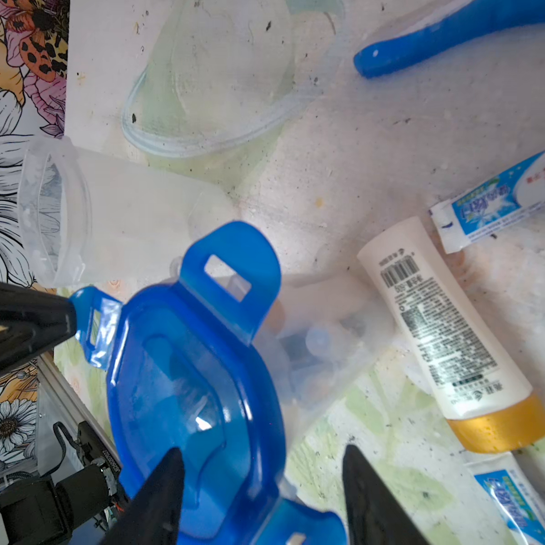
left or right for the blue toothbrush Right.
left or right for the bottle seen at 492,407 Right.
How much further along its pointing direction must the tool tip go to reach the level of the blue toothbrush? Measure in mm. Roughly is fine. Write numbers in words. One hundred thirty-eight millimetres.
According to the camera on the gripper, do we move up or down to point at the blue toothbrush? Up.
Would the gripper still be short of the bottle seen at 492,407 after advancing 90 millimetres in the direction it points? No.
